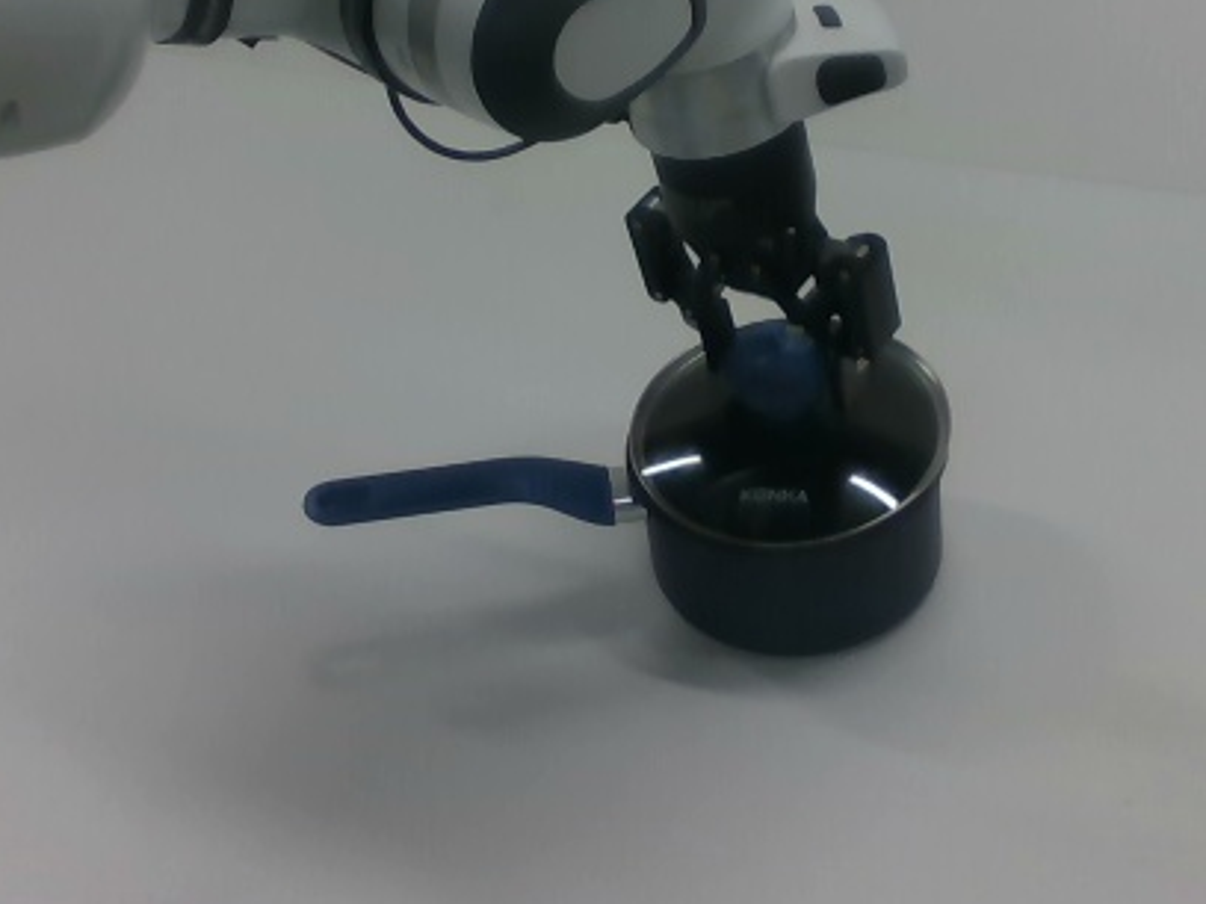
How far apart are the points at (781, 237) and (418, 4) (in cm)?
23.0
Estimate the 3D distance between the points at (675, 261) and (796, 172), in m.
0.133
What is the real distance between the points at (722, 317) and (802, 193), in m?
0.128
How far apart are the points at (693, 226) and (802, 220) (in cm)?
5.2
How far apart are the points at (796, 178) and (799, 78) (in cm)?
6.0
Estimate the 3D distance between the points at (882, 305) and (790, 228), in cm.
6.4
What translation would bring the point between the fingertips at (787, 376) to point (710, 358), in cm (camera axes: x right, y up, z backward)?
-3.9, 0.8, -1.3
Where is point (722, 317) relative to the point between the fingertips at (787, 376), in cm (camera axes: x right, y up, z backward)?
-3.3, 3.0, -1.2
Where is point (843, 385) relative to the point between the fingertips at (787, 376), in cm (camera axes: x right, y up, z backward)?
2.3, 0.0, 4.2
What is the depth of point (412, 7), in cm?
72.9
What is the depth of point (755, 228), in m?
0.839
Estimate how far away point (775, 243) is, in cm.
86.1
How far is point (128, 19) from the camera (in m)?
0.591
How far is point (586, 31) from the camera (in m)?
0.707
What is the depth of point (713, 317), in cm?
94.5
